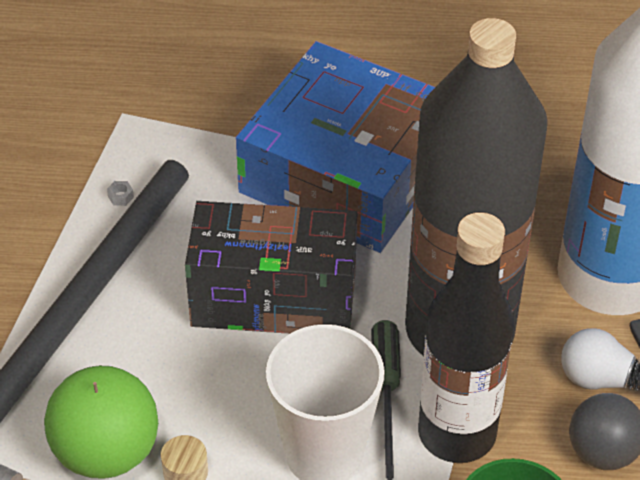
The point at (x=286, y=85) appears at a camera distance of 1.39m.
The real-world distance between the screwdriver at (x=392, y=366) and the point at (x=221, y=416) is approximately 0.14m.
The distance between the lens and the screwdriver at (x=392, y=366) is 1.26m.
